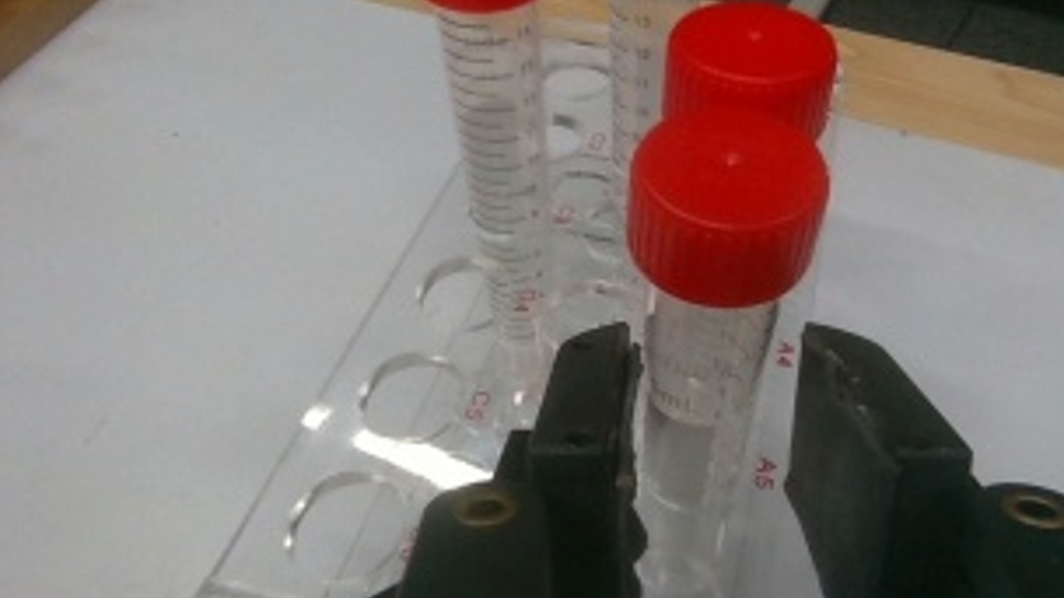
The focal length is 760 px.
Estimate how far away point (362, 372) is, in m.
0.134
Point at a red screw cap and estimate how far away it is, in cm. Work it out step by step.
Position in the image: (750, 54)
Opposite edges: (671, 51), (834, 75)
Span in the image = sqrt((834 - 671)^2 + (75 - 51)^2) = 165 px
Real span ≈ 1.9 cm
Distance = focal length * real span / span in the image = 760 * 1.9 / 165 = 8.8 cm
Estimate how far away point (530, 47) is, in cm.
12.6
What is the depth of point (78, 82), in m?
0.300
